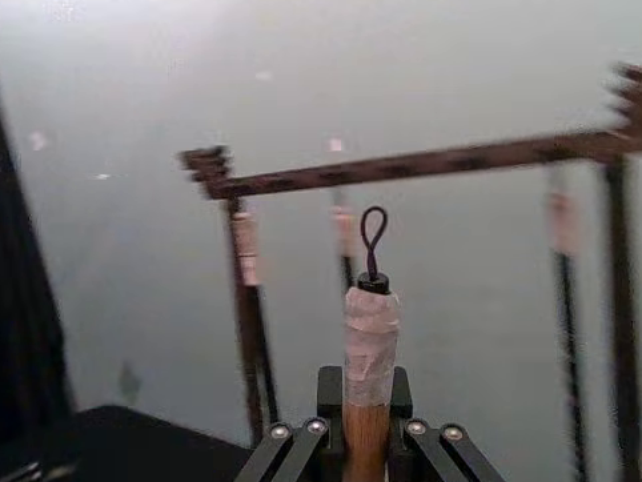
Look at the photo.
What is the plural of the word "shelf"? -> Shelves
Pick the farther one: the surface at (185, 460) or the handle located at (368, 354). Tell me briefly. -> That would be the surface at (185, 460).
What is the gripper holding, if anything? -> A wooden stick with a loop on top
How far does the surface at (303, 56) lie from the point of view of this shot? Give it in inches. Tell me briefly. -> 19.7 inches, roughly.
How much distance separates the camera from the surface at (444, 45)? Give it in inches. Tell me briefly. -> Maybe 16.2 inches.
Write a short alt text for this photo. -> A robot gripper grasps a taped wooden rod in front of a rack with slim rods hanging from it.
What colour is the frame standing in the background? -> The frame is dark reddish brown.
